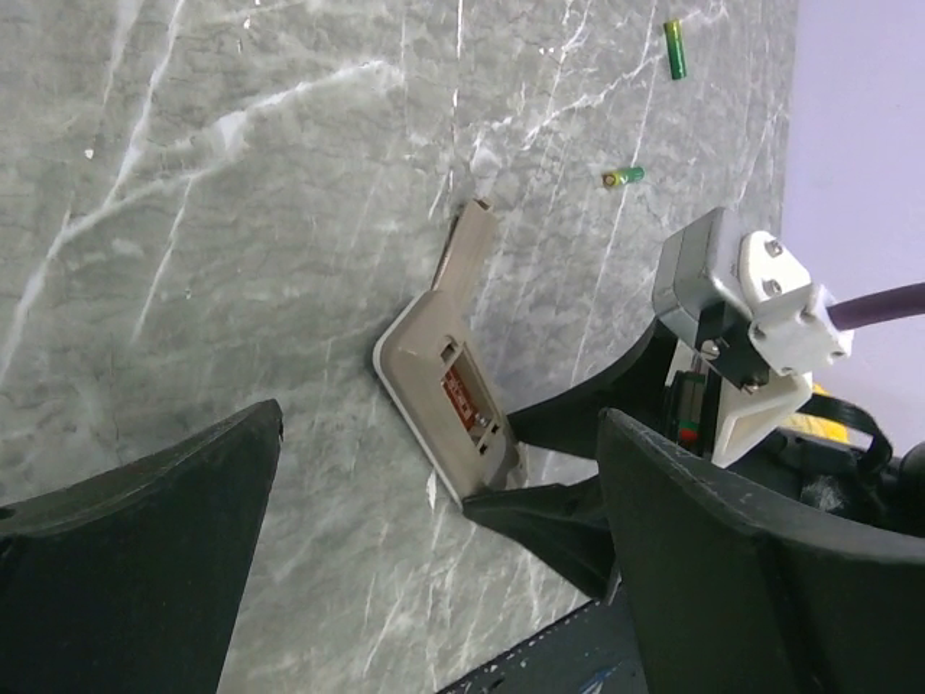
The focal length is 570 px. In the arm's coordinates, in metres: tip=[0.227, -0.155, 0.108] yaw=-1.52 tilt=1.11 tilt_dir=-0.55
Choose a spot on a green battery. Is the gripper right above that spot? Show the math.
Green battery: at (672, 28)
Where the gripper would land: (253, 387)
Error right in the picture ≈ 0.340 m
Error up in the picture ≈ 0.259 m
Picture right, in the arm's axes = (cos(yaw), sin(yaw)) = (cos(-1.52), sin(-1.52)) = (0.051, -0.999)
Picture up, in the arm's axes = (-sin(yaw), cos(yaw)) = (0.999, 0.051)
Move = error right · picture right + error up · picture up = 0.340 · (0.051, -0.999) + 0.259 · (0.999, 0.051) = (0.276, -0.326) m
New position = tip + move = (0.227, -0.155) + (0.276, -0.326) = (0.503, -0.481) m
Distance to move = √(0.276² + (-0.326)²) = 0.427 m
Lined up (within 0.02 m)? 0.427 ≥ 0.02, so no
